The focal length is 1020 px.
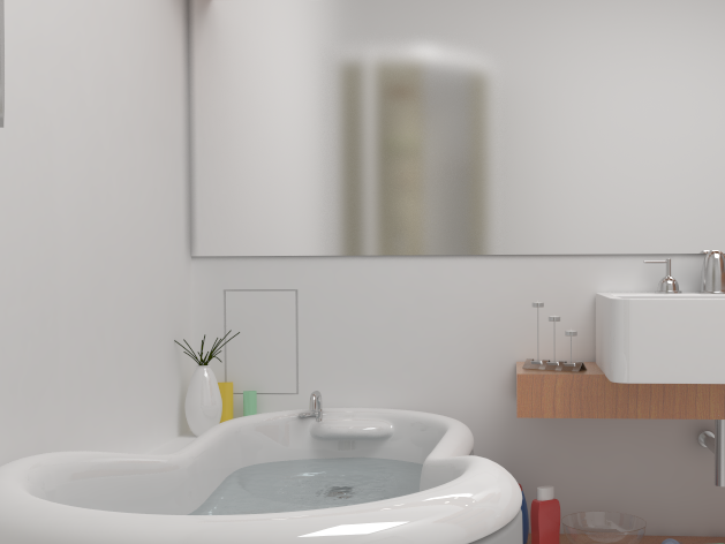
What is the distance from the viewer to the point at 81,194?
8.15ft

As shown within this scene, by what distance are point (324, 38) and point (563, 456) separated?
151 centimetres

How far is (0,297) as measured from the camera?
209 centimetres

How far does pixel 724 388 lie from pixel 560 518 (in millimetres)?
718

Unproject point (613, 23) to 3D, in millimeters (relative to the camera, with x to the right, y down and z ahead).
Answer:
(769, -760, 3106)

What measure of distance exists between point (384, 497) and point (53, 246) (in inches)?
39.1

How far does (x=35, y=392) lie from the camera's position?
224 cm

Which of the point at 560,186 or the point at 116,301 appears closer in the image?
the point at 116,301

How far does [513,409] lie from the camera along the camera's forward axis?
125 inches

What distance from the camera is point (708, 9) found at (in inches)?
121

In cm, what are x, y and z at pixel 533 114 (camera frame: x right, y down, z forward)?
(53, -49, 314)

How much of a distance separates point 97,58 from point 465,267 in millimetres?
1256

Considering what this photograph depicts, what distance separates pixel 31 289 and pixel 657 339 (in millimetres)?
1505

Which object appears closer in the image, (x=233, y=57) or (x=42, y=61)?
(x=42, y=61)

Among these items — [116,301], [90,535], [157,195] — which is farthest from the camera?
[157,195]

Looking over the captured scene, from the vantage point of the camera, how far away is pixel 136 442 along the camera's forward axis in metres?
2.82

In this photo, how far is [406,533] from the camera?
1496 mm

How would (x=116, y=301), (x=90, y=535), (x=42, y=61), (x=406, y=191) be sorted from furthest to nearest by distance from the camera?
1. (x=406, y=191)
2. (x=116, y=301)
3. (x=42, y=61)
4. (x=90, y=535)

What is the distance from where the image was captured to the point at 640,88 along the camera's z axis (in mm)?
3096

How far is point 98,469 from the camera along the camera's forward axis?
2148mm

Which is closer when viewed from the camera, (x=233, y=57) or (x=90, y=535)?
(x=90, y=535)

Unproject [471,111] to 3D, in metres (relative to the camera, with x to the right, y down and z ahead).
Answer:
(0.34, -0.50, 3.17)

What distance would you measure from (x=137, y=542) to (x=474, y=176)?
1.98m
